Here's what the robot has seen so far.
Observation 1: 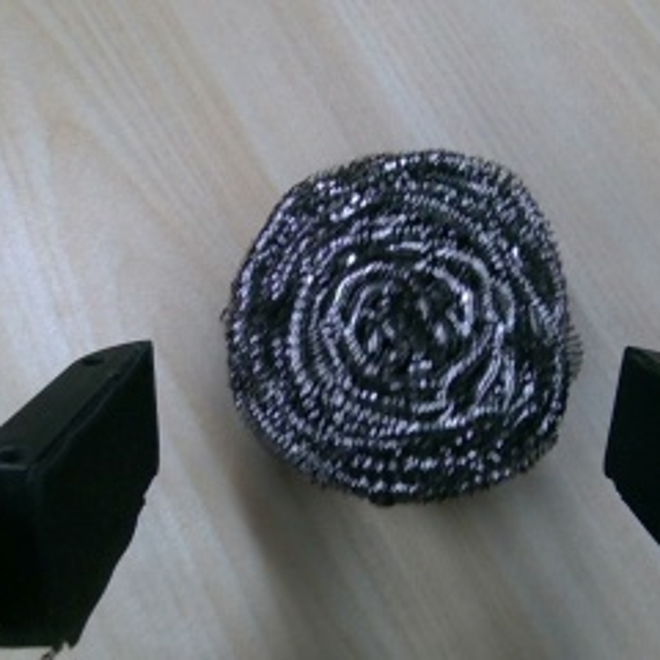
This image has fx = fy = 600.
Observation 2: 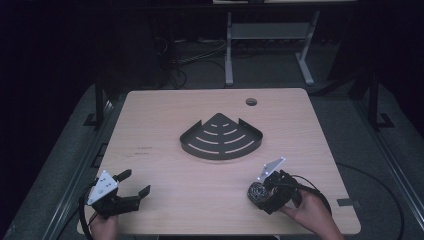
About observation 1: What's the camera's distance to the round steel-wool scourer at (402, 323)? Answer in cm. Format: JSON {"answer_cm": 9.1}
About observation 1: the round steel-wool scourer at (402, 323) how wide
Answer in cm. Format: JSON {"answer_cm": 5.4}
